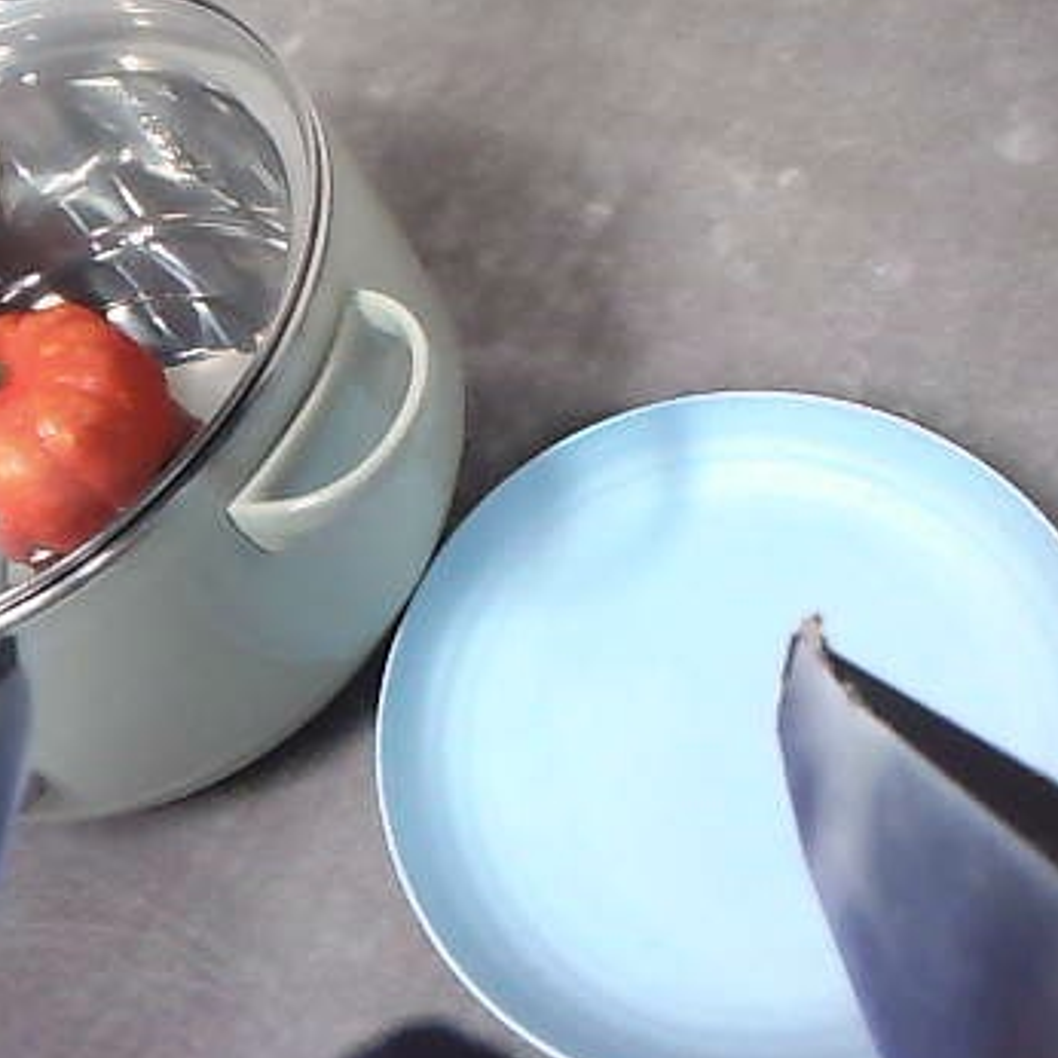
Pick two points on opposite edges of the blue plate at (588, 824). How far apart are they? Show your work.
Physical size: about 19.7 cm
Edge pixels: (493, 1007), (977, 463)
Apparent size = sqrt((977 - 493)^2 + (1007 - 463)^2) = 728 px
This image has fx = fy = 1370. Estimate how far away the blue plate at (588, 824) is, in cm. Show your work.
Distance from the camera = focal length * physical size / apparent size = 1370 * 19.7 / 728 = 37.1 cm
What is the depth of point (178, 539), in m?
0.340
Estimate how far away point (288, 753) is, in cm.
43.9
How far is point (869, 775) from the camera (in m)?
0.110
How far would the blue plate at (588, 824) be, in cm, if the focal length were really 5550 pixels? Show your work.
Distance from the camera = focal length * physical size / apparent size = 5550 * 19.7 / 728 = 150.2 cm
